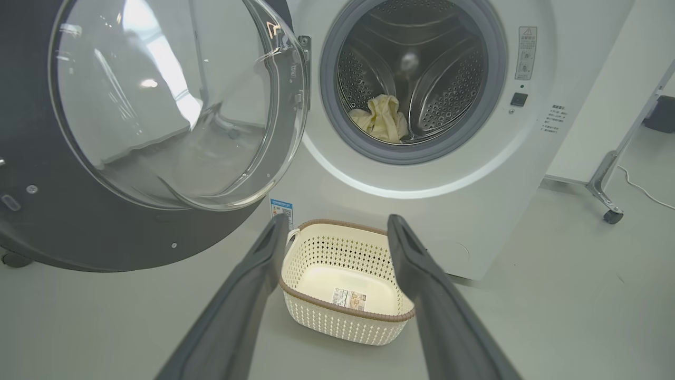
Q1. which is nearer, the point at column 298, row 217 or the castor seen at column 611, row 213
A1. The point at column 298, row 217 is closer.

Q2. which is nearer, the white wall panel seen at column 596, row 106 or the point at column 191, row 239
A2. The point at column 191, row 239 is closer.

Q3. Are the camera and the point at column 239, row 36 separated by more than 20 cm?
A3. yes

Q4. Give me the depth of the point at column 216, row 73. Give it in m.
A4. 0.307 m from the camera.

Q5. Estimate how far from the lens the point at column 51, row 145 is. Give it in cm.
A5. 20.1 cm.

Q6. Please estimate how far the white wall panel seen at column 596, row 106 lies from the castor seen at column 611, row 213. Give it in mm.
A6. Somewhere around 409 mm.

